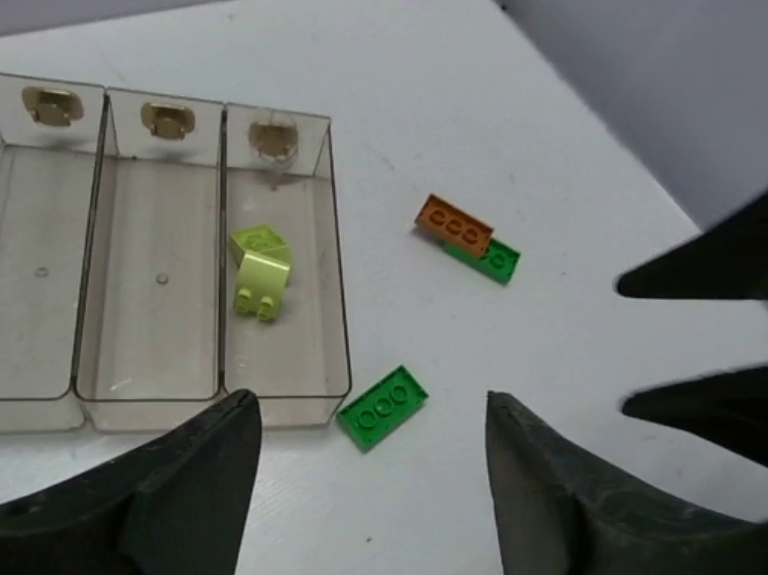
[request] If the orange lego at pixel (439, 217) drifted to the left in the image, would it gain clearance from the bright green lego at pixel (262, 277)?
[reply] no
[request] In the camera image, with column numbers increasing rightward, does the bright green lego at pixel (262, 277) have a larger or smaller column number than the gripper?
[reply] smaller
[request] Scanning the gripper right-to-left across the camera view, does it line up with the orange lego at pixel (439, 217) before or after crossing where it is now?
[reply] before
